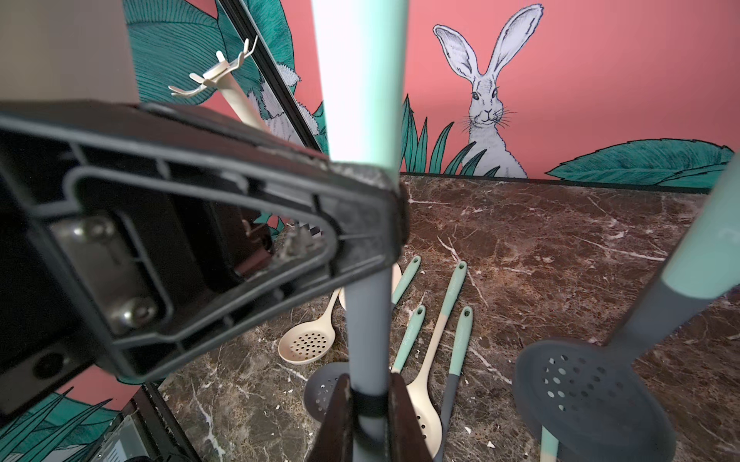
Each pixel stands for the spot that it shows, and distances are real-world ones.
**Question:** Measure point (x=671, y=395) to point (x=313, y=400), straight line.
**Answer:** 44.5 centimetres.

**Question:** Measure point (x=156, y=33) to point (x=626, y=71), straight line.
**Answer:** 82.8 centimetres.

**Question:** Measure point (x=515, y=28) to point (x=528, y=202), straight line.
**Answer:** 27.9 centimetres.

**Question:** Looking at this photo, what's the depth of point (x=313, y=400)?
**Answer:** 39.3 centimetres.

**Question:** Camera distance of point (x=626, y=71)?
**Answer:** 38.4 centimetres.

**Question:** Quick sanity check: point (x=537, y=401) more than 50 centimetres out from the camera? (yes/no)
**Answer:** No.

